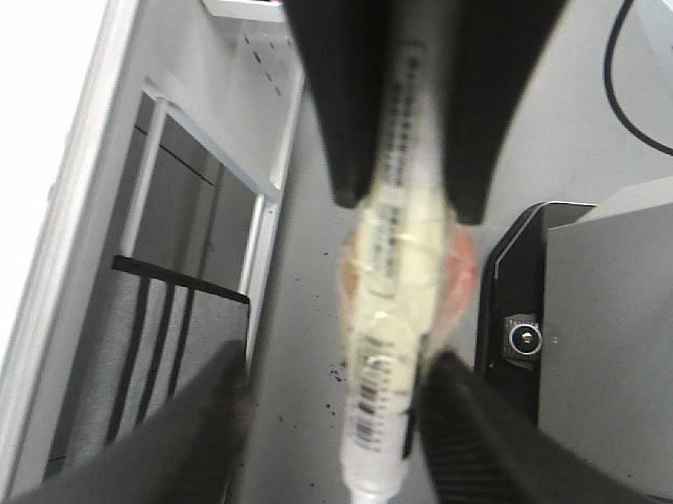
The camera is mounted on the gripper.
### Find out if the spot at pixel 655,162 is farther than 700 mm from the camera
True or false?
True.

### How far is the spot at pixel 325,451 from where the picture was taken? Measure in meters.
~1.012 m.

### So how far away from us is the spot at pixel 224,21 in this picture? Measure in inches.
~20.7 in.

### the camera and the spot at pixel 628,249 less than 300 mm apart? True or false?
False.

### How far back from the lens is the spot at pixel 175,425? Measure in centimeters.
~7.8 cm.

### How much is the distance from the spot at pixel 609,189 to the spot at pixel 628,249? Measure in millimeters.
~452 mm.

